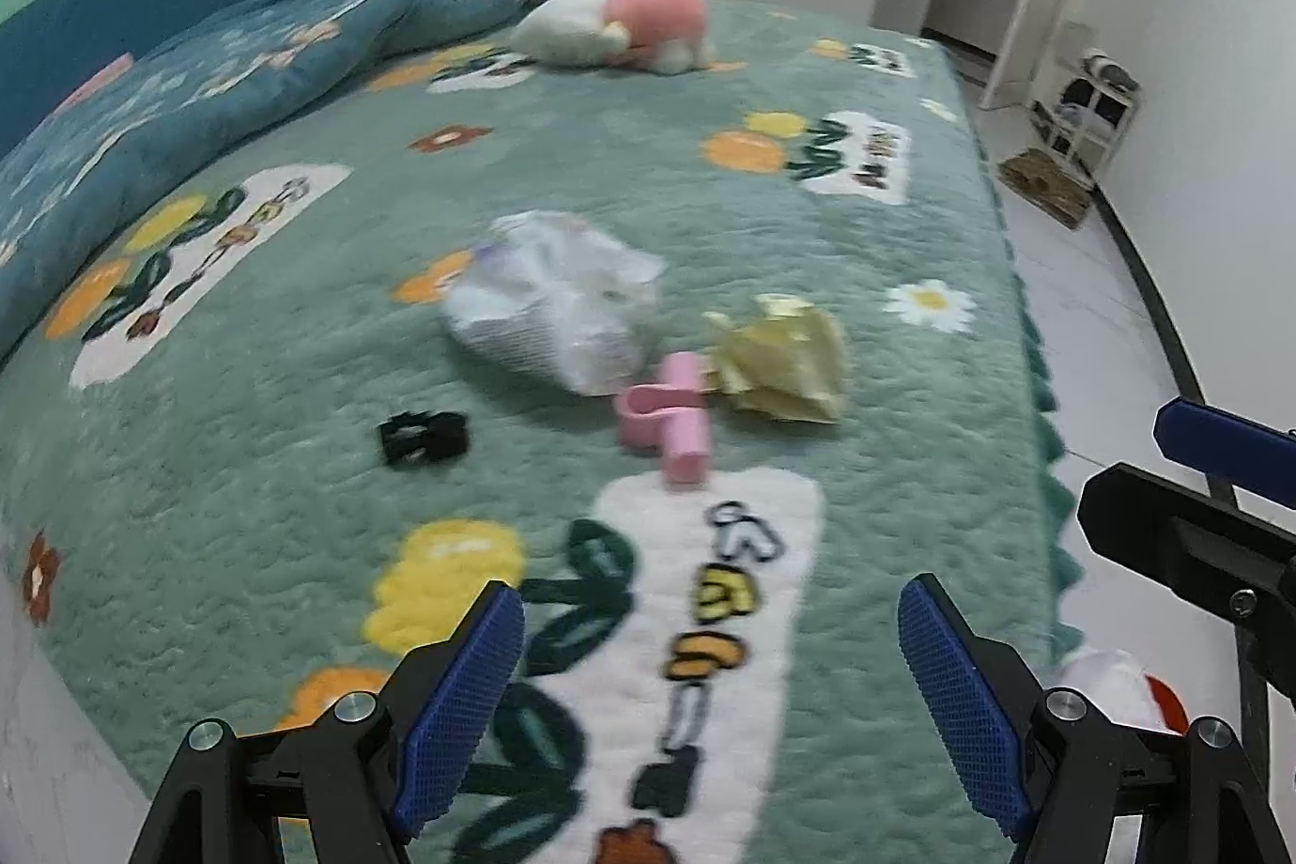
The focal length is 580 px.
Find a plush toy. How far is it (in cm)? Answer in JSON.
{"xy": [616, 25], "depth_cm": 60.1}
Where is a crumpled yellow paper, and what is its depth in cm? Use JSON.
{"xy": [790, 366], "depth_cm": 27.3}
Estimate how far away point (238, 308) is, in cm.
32.3
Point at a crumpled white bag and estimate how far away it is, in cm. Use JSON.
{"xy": [560, 305], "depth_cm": 27.8}
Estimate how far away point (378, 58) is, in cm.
69.9
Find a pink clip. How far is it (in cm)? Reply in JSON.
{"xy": [668, 418], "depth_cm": 27.8}
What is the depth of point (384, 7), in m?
0.61
